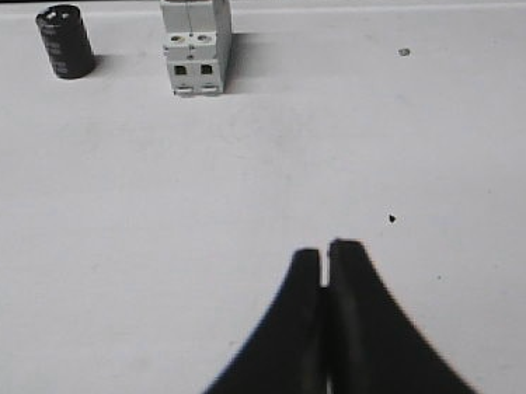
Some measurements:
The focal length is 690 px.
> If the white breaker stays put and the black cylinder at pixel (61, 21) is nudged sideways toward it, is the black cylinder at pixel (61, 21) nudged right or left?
Right.
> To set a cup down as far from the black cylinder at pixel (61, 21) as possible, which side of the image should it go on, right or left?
Right.
